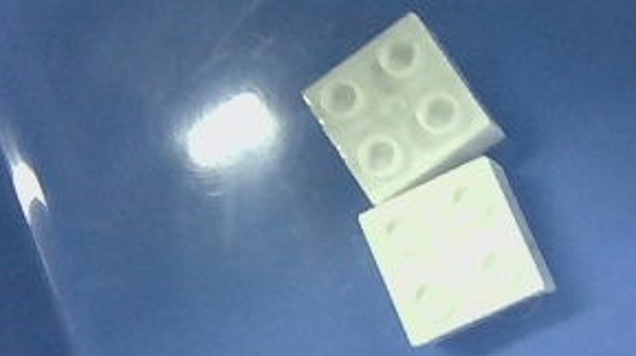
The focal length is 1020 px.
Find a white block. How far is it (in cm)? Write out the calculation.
Position in the image: (458, 258)
Edges: (385, 280), (523, 221)
Span in pixels = √((523 − 385)² + (280 − 221)²) = 150 px
Actual span ≈ 3.2 cm
Depth = focal length × actual span ÷ span in pixels = 1020 × 3.2 ÷ 150 = 21.8 cm
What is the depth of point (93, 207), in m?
0.262
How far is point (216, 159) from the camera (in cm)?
25.6
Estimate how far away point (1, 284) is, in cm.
25.3
